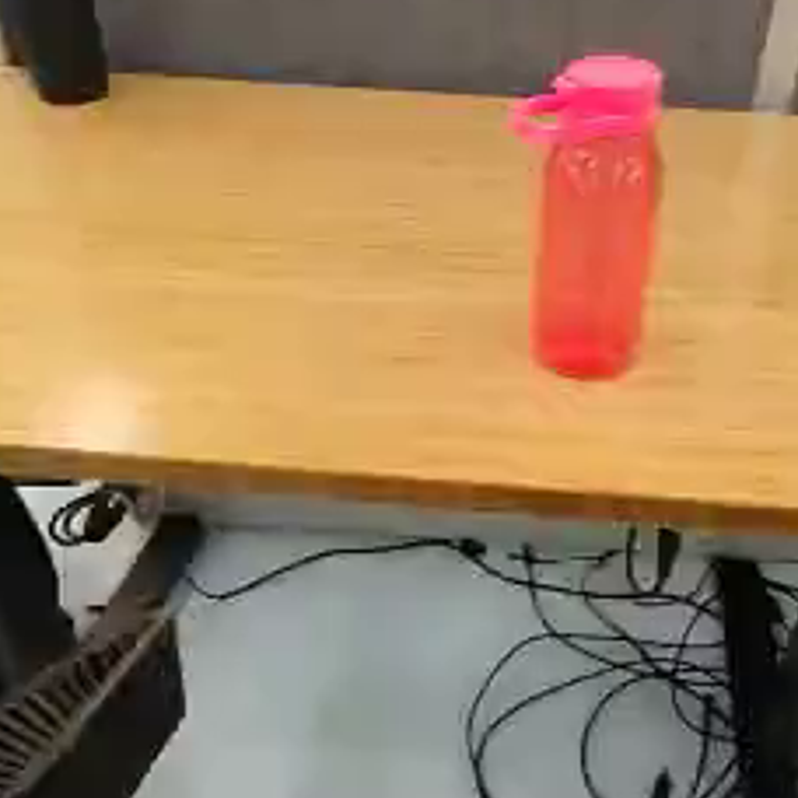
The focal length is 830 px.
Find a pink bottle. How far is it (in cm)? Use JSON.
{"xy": [593, 117], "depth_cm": 40.7}
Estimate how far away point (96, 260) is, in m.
0.59
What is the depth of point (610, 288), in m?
0.47
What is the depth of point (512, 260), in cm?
61.3
